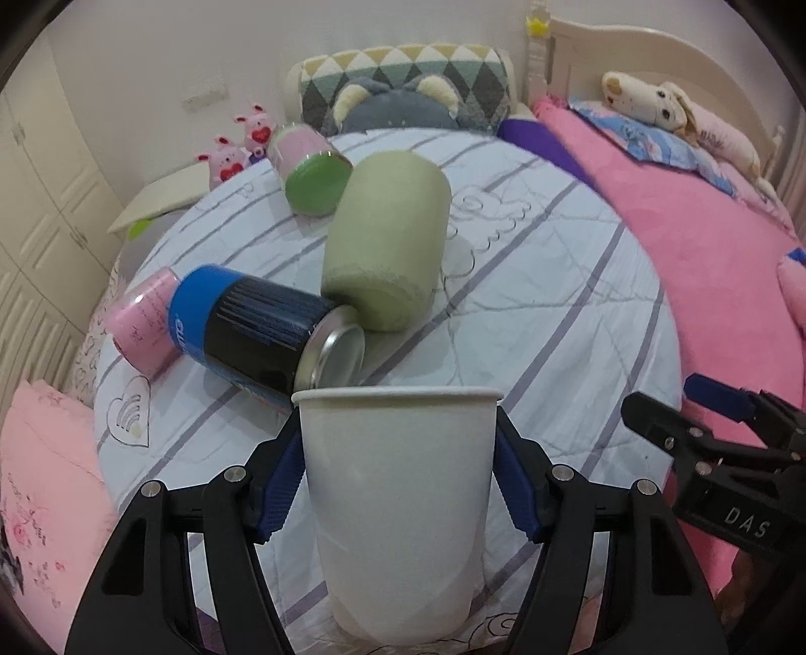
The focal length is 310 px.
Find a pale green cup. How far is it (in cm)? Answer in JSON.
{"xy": [388, 247], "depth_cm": 15.3}
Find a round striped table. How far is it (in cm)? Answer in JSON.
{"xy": [554, 322], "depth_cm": 17.9}
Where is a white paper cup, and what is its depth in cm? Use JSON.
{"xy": [397, 498], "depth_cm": 7.7}
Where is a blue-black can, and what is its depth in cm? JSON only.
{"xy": [262, 332], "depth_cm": 12.9}
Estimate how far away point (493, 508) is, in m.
0.128
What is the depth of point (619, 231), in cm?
22.4
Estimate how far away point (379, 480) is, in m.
0.078
